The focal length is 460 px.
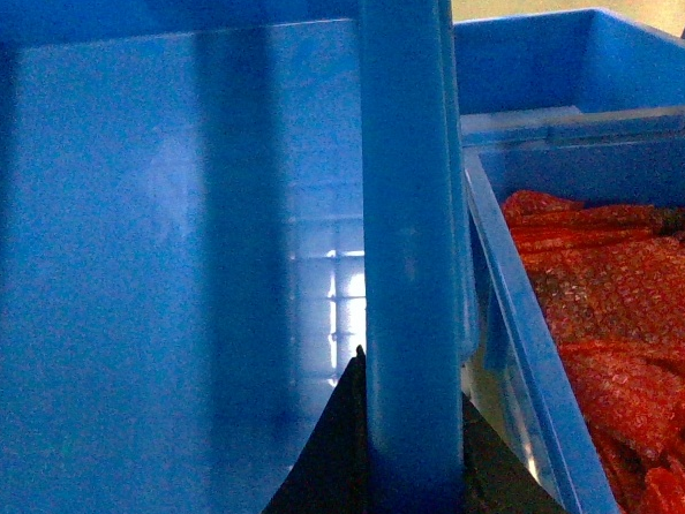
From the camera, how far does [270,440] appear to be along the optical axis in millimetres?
221

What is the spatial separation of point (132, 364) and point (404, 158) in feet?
0.702

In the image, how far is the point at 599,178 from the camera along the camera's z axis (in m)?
0.483

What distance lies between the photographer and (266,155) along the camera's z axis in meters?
0.268

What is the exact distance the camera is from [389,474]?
0.223 ft

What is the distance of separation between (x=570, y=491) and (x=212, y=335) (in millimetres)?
184

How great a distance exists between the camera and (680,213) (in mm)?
469

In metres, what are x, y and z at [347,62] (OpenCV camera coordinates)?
(0.003, -0.115, 0.274)

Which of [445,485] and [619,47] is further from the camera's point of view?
[619,47]

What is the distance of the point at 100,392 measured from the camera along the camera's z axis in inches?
9.34

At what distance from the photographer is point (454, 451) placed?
74mm

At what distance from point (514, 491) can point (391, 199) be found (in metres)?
0.048

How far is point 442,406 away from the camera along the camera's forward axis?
0.233 ft

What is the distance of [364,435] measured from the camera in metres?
0.077

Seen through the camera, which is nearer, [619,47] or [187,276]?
[187,276]

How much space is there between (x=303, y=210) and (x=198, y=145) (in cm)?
7.7

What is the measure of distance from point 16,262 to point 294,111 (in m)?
0.181

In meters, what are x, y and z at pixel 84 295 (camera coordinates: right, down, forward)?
(-0.142, 0.021, 0.255)

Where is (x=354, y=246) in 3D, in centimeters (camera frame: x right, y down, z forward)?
(0.7, -0.6, 24.6)

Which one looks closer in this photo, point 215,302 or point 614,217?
point 215,302

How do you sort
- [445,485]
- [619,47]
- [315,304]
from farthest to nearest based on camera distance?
1. [619,47]
2. [315,304]
3. [445,485]

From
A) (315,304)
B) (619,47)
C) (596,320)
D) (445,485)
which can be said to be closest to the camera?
(445,485)

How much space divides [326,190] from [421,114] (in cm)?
17.9
